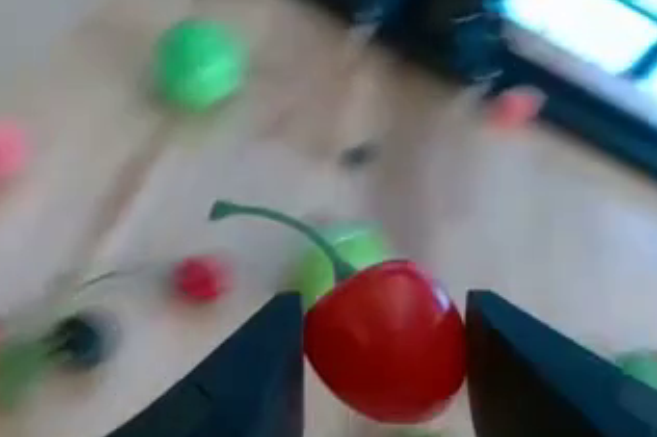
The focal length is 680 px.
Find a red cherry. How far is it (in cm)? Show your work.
Pixel: (202, 279)
Edges: (173, 279), (229, 279)
Apparent size = 229 - 173 = 56 px
Real size ≈ 2.5 cm
Distance = focal length · real size / apparent size = 680 · 2.5 / 56 = 30.4 cm
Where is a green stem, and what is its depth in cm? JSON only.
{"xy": [225, 211], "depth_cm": 35.8}
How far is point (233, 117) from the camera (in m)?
0.41
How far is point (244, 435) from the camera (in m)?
0.06
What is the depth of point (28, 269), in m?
0.29
